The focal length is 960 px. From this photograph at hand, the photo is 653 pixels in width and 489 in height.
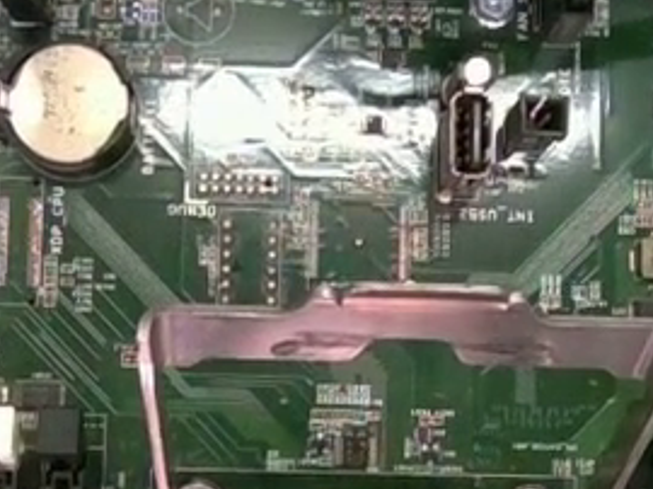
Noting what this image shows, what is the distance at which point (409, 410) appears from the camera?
0.159m

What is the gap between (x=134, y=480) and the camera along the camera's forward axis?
15.4cm

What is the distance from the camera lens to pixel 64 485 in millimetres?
144

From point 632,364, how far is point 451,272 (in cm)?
3.4

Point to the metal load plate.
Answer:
(409, 323)

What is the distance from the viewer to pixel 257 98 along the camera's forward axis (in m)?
0.168

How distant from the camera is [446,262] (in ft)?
0.539

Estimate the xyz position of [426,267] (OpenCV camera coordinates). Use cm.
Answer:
(1.7, 0.4, 16.4)

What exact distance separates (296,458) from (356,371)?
0.70 inches

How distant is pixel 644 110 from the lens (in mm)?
171

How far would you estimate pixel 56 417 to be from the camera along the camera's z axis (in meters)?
0.139

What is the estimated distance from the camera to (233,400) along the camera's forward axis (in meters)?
0.158

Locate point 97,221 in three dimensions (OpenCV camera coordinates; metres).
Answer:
(-0.038, -0.004, 0.162)

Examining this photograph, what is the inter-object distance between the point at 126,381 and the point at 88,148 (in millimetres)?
38

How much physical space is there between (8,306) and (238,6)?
0.064 meters
